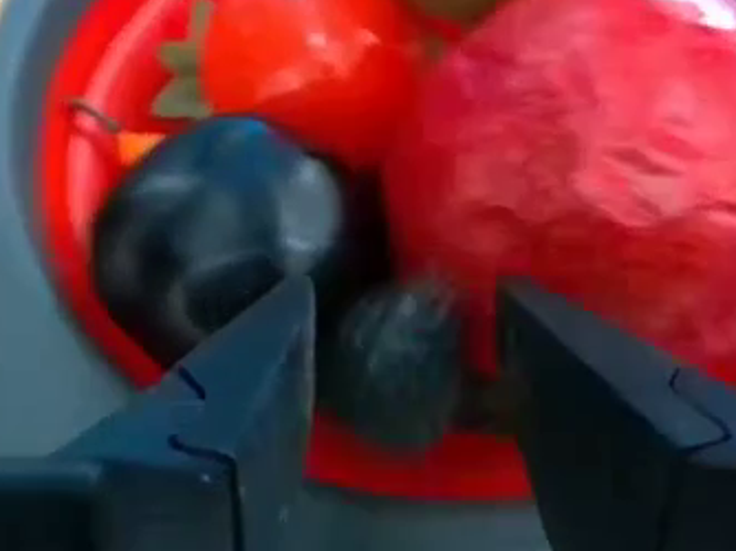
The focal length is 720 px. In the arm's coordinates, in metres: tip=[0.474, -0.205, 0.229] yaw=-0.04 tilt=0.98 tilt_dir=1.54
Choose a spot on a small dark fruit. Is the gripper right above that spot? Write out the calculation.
Small dark fruit: pixel (397, 360)
Going straight down, the gripper lands at: (418, 327)
Offset right in the image ≈ -0.004 m
Offset up in the image ≈ -0.005 m
Image right, in the arm's axes = (cos(yaw), sin(yaw)) = (cos(-0.04), sin(-0.04)) = (0.999, -0.040)
Image up, in the arm's axes = (-sin(yaw), cos(yaw)) = (0.040, 0.999)
Move = offset right × image right + offset up × image up = -0.004 × (0.999, -0.040) + (-0.005) × (0.040, 0.999) = (-0.004, -0.005) m
Target = tip + move = (0.474, -0.205) + (-0.004, -0.005) = (0.470, -0.210) m
Length of the move = √((-0.004)² + (-0.005)²) = 0.006 m
Lined up (within 0.02 m)? 0.006 < 0.02, so yes
